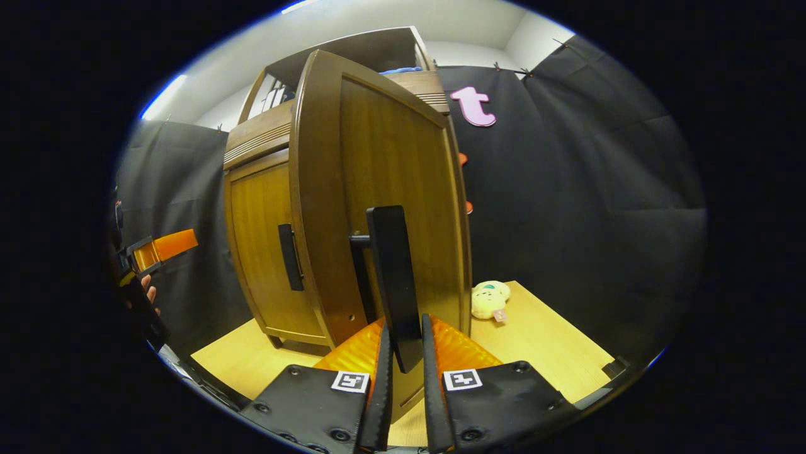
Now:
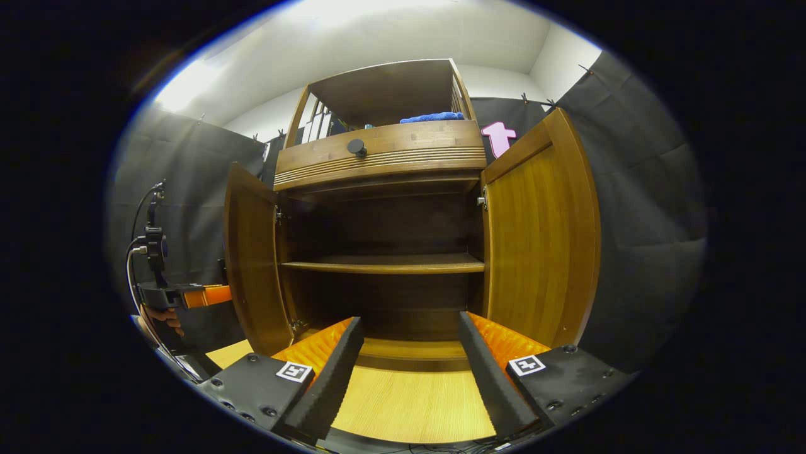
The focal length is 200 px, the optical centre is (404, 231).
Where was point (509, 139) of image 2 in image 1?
[481, 102]
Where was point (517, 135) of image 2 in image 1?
[490, 99]
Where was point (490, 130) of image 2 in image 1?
[460, 94]
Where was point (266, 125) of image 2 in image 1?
[232, 114]
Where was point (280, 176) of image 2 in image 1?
[229, 153]
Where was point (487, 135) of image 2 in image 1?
[456, 99]
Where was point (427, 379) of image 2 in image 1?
hidden
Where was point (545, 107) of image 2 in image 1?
[519, 75]
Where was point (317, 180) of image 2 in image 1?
[262, 149]
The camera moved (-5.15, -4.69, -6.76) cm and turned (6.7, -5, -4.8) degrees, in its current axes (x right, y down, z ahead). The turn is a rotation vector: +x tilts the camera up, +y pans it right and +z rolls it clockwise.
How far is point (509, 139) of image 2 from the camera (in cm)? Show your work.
Same point in image 1: (481, 102)
Lens distortion: too large to triangulate
Depth by eye ≈ 92.0 cm
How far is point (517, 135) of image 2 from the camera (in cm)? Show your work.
Same point in image 1: (490, 99)
Lens distortion: too large to triangulate
Depth by eye ≈ 91.1 cm
